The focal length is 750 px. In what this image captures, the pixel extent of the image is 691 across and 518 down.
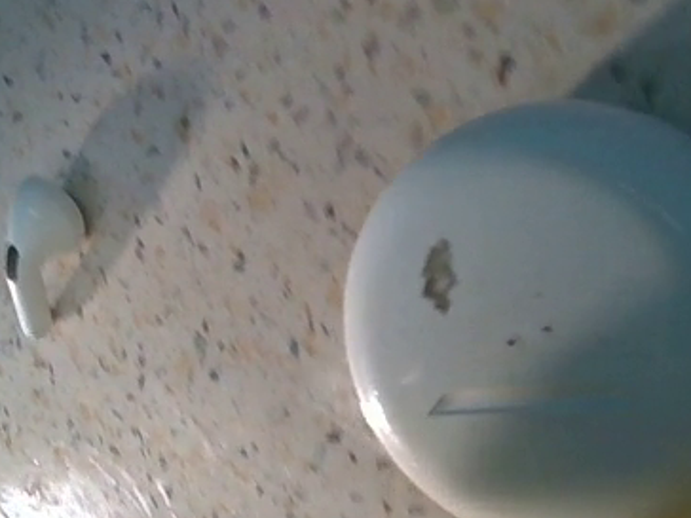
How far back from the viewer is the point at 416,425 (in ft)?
0.258

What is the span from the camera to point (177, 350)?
13.4 centimetres

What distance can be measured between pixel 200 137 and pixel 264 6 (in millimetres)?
24

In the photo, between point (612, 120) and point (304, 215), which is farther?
point (304, 215)

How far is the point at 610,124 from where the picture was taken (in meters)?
0.074

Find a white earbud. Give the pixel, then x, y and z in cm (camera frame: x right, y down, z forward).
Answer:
(38, 253), at (-5.7, -0.1, 13.8)

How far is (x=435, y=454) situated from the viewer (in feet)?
0.255

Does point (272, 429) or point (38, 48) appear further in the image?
point (38, 48)

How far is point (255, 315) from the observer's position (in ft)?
0.404

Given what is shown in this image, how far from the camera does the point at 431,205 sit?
0.078m

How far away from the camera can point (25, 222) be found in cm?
13.5

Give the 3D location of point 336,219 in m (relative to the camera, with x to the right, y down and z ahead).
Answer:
(-0.001, -0.006, 0.112)

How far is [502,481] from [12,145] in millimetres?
127

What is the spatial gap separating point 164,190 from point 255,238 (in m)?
0.022

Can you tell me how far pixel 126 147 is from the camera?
13.6cm

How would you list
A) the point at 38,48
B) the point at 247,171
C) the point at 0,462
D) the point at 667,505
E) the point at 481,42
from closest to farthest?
the point at 667,505
the point at 481,42
the point at 247,171
the point at 38,48
the point at 0,462

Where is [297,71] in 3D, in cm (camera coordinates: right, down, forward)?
(-0.7, -2.8, 11.4)

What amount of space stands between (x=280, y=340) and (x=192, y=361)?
0.021m

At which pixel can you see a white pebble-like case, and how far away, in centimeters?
(574, 325), 7.1 centimeters
